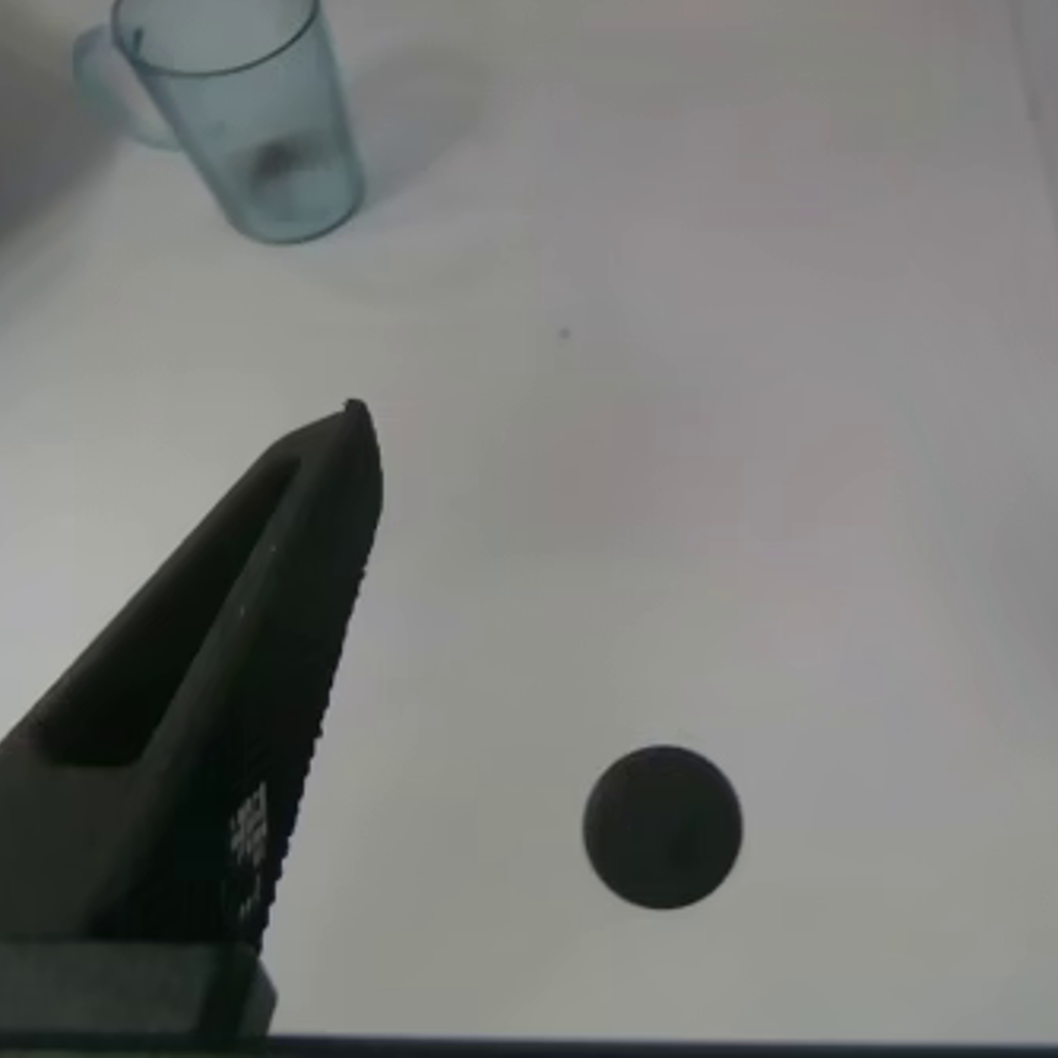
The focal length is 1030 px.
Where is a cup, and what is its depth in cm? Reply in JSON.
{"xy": [245, 99], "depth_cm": 41.9}
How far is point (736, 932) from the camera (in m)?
0.366
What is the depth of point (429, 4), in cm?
58.4
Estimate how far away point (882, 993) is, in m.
0.358
